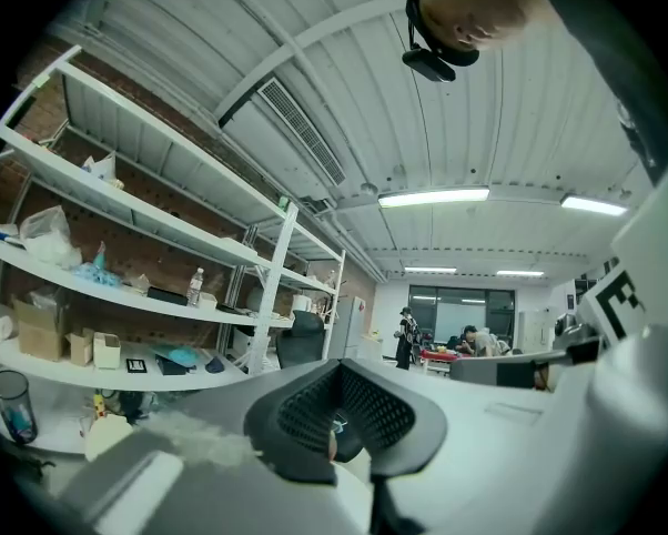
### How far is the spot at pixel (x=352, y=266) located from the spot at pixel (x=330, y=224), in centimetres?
148.5 centimetres

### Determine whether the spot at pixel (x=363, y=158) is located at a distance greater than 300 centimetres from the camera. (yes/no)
No

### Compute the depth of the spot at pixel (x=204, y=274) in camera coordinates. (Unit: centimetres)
125.1 centimetres

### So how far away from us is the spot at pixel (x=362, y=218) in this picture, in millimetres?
2755 millimetres

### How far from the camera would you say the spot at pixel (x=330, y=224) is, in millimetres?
2479 millimetres

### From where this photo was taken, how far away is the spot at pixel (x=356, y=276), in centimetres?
392.5 centimetres

